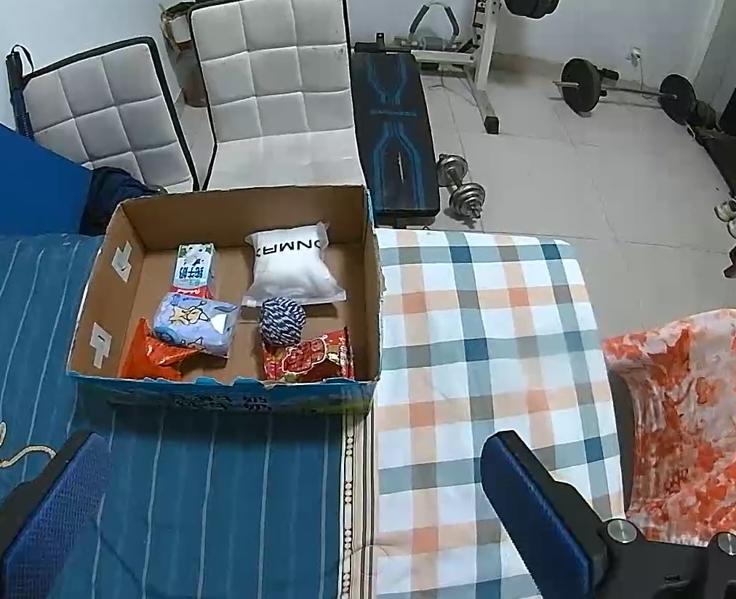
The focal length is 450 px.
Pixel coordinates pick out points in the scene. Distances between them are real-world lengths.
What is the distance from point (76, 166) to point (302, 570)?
1029 millimetres

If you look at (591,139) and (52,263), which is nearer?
(52,263)

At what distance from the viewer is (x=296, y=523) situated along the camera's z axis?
441mm

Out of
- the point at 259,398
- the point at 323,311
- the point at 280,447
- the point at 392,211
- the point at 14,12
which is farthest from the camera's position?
the point at 392,211

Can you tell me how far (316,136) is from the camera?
1.203m

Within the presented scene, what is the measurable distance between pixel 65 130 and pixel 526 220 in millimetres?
1559

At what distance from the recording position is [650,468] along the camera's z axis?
628mm

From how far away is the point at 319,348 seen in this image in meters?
0.491

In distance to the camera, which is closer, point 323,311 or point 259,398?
point 259,398

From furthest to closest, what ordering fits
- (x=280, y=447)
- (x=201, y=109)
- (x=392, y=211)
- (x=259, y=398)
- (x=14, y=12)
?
(x=201, y=109) → (x=392, y=211) → (x=14, y=12) → (x=280, y=447) → (x=259, y=398)

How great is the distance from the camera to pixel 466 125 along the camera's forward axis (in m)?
1.907

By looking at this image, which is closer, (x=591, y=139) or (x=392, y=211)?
(x=392, y=211)

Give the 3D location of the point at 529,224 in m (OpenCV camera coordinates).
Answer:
(0.622, -0.282, 1.625)

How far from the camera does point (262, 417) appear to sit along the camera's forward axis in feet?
1.645

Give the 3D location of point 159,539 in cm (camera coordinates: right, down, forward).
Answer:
(-22.6, 27.5, 41.5)

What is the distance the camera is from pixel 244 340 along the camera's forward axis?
54.6 cm

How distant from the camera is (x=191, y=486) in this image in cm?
45.2

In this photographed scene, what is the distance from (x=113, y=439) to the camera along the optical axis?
46.9 centimetres

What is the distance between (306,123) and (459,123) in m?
0.991

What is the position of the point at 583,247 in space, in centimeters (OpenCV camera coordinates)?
(84.4, -20.0, 159.1)

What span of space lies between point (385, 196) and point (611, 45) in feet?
5.918

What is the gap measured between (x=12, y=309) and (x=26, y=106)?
63.1cm

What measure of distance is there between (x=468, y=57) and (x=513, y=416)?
2018mm
